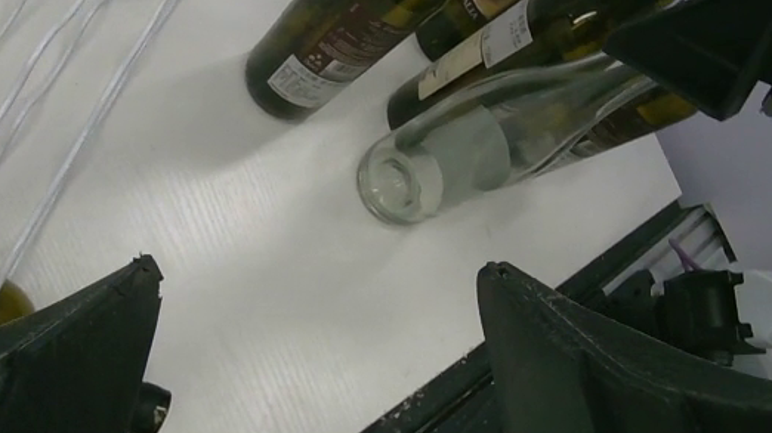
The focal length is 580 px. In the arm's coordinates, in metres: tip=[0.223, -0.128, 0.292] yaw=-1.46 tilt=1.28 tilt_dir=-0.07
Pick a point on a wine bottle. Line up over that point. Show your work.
Wine bottle: pixel (559, 24)
Where the gripper would land: (111, 361)
Offset right in the image: about 0.229 m
Offset up in the image: about 0.222 m
Image right, in the arm's axes = (cos(yaw), sin(yaw)) = (cos(-1.46), sin(-1.46)) = (0.111, -0.994)
Image up, in the arm's axes = (-sin(yaw), cos(yaw)) = (0.994, 0.111)
Move = offset right * image right + offset up * image up = 0.229 * (0.111, -0.994) + 0.222 * (0.994, 0.111) = (0.246, -0.203) m
Target = tip + move = (0.223, -0.128) + (0.246, -0.203) = (0.469, -0.331) m
Distance to move = sqrt(0.246^2 + (-0.203)^2) = 0.319 m
Lined up before the move (within 0.02 m)? 0.319 >= 0.02, so no
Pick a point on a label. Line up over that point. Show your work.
Label: pixel (508, 33)
Where the gripper would land: (111, 361)
Offset right in the image: about 0.215 m
Offset up in the image: about 0.232 m
Image right, in the arm's axes = (cos(yaw), sin(yaw)) = (cos(-1.46), sin(-1.46)) = (0.111, -0.994)
Image up, in the arm's axes = (-sin(yaw), cos(yaw)) = (0.994, 0.111)
Move = offset right * image right + offset up * image up = 0.215 * (0.111, -0.994) + 0.232 * (0.994, 0.111) = (0.254, -0.188) m
Target = tip + move = (0.223, -0.128) + (0.254, -0.188) = (0.477, -0.316) m
Distance to move = sqrt(0.254^2 + (-0.188)^2) = 0.316 m
Lined up before the move (within 0.02 m)? 0.316 >= 0.02, so no
